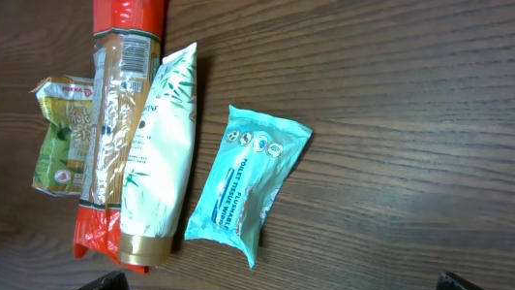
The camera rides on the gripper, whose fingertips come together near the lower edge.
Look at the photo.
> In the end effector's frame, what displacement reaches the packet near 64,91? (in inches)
left: 9.3, up: 0.4, forward: 10.7
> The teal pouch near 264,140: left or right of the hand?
left
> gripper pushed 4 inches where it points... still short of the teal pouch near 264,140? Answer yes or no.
Yes.
